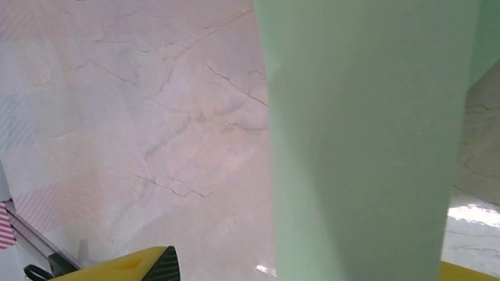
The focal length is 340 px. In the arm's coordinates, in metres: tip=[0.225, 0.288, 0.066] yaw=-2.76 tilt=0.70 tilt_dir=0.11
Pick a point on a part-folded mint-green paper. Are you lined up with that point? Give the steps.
Part-folded mint-green paper: pixel (368, 7)
Going straight down, the gripper lands at: (358, 191)
Offset right in the image ≈ 0.001 m
Offset up in the image ≈ 0.069 m
Image right, in the arm's axes = (cos(yaw), sin(yaw)) = (cos(-2.76), sin(-2.76)) = (-0.928, -0.372)
Image up, in the arm's axes = (-sin(yaw), cos(yaw)) = (0.372, -0.928)
Move = offset right * image right + offset up * image up = 0.001 * (-0.928, -0.372) + 0.069 * (0.372, -0.928) = (0.025, -0.064) m
Goal = tip + move = (0.225, 0.288) + (0.025, -0.064) = (0.250, 0.224) m
Distance to move = sqrt(0.025^2 + (-0.064)^2) = 0.069 m
Lined up (within 0.02 m)? 0.069 >= 0.02, so no
